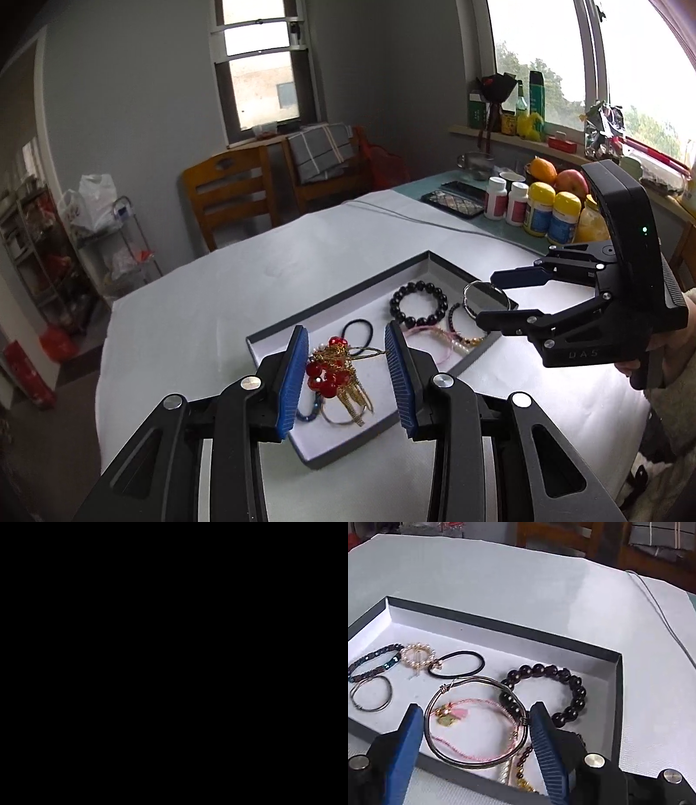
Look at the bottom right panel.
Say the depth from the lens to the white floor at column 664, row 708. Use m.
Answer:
0.284 meters from the camera.
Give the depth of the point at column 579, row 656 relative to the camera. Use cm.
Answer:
It's 29.3 centimeters away.
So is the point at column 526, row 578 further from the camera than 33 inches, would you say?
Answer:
No.
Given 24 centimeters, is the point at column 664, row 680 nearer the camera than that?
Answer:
No.
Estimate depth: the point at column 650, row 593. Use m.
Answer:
The point at column 650, row 593 sits about 0.464 meters away.
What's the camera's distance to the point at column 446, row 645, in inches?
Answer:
Around 12.3 inches.
